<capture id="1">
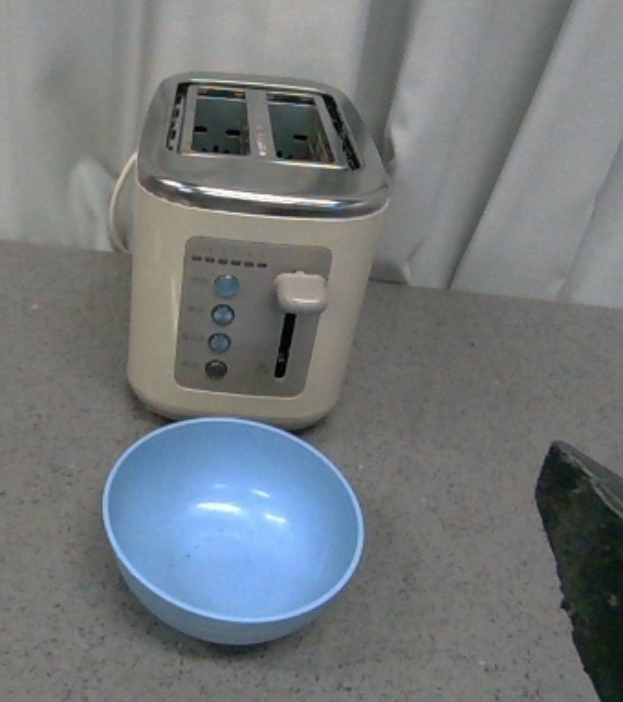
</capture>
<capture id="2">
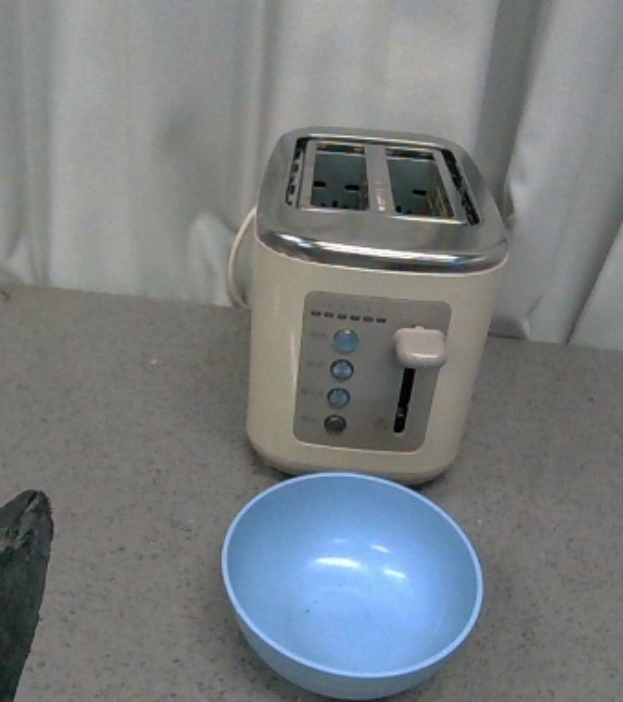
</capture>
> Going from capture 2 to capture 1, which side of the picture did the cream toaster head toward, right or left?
left
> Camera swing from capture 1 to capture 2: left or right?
left
